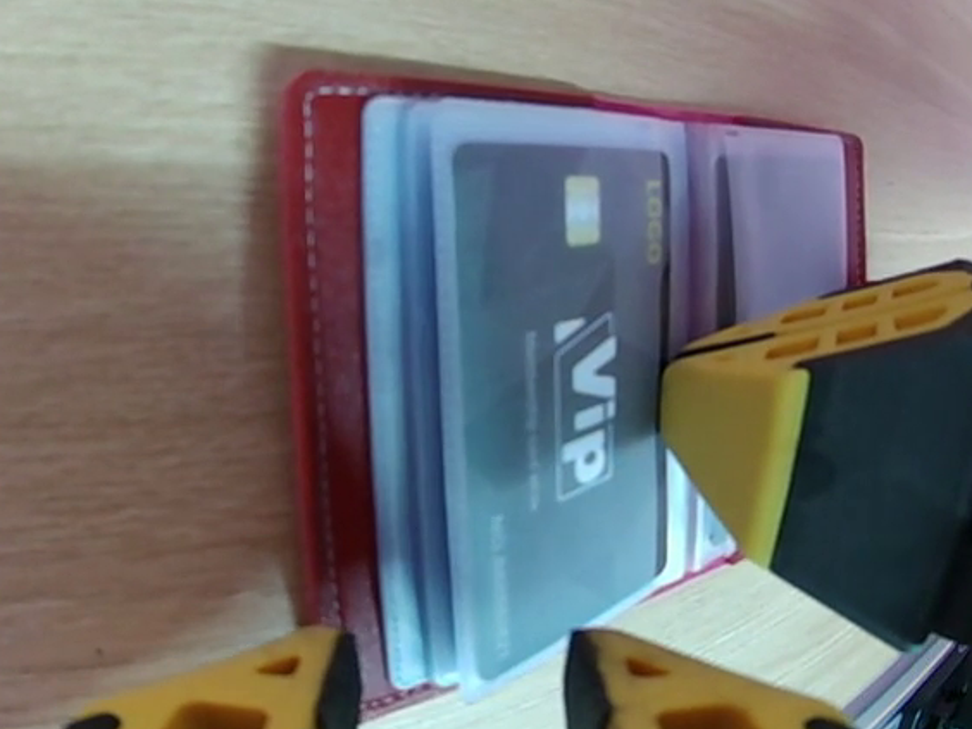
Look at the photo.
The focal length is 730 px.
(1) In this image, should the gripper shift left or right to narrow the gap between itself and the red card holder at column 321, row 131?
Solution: left
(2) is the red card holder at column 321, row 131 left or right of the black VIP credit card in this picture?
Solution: left
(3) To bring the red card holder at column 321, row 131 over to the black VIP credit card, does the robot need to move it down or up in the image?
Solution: down
